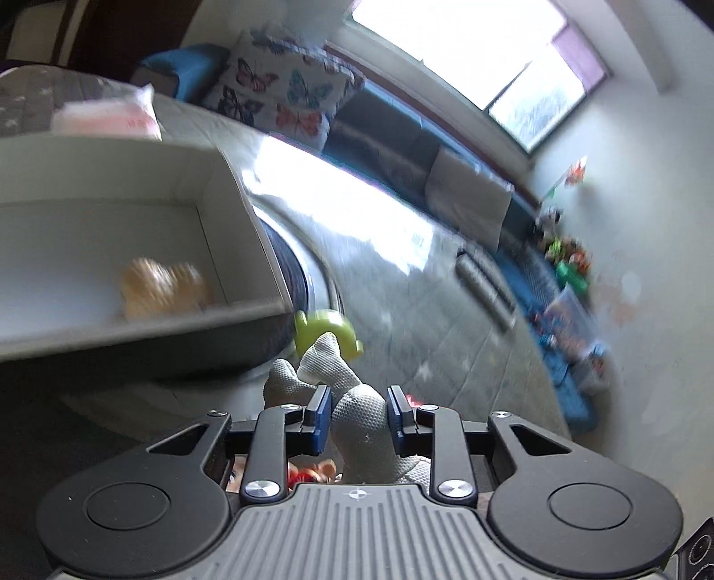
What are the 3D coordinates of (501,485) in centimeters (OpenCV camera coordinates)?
(3.0, 3.6, 5.9)

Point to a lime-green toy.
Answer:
[318, 323]

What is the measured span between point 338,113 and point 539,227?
1633mm

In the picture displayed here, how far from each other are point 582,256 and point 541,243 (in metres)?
0.330

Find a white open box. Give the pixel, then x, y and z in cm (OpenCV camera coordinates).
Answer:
(250, 214), at (-8.4, -7.6, 23.8)

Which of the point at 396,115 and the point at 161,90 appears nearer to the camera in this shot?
the point at 161,90

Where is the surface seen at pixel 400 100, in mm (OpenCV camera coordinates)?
(283, -1446, 1904)

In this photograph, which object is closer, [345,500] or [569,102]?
[345,500]

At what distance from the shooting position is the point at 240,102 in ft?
3.894

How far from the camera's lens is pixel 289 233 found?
0.372 metres

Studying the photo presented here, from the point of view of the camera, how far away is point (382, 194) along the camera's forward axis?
60.7 centimetres

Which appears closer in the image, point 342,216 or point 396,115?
point 342,216

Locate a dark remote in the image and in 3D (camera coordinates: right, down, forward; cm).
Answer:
(484, 286), at (23.2, -5.2, 58.3)

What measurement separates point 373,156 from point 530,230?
1.321m

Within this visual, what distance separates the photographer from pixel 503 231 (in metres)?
2.122

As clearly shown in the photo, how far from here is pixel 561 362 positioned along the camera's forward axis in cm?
155.6

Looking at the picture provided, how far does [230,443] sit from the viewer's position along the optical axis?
0.087 metres

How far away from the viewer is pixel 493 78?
211.3 cm

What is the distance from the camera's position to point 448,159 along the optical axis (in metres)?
1.773

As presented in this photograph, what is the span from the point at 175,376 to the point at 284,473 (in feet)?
0.554

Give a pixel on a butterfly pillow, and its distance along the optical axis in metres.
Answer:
[286, 85], 1.227 metres
